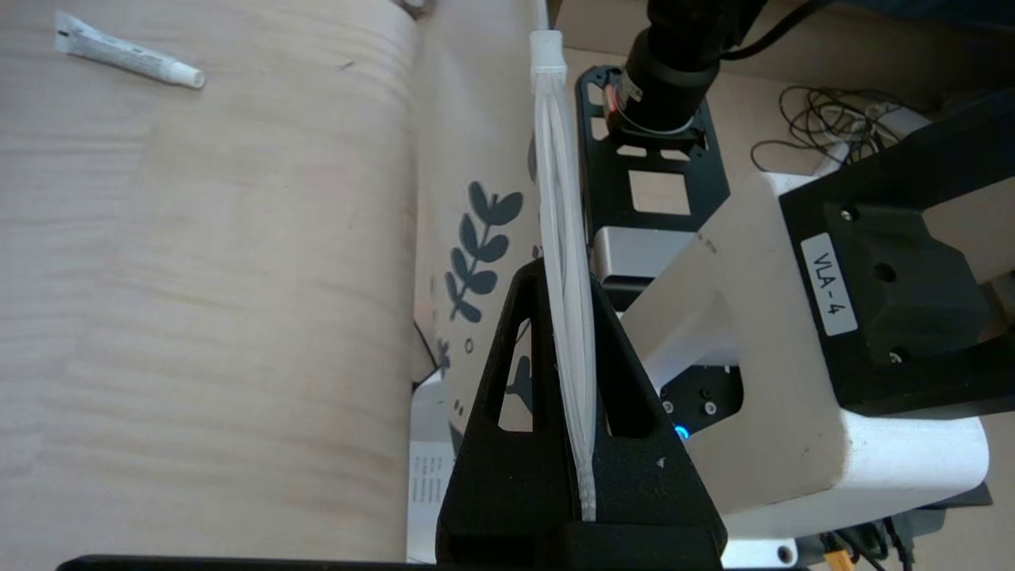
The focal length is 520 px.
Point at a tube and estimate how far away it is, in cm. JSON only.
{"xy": [127, 54], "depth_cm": 27.1}
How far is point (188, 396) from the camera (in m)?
0.206
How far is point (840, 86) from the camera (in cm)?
160.6
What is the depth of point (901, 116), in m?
1.611
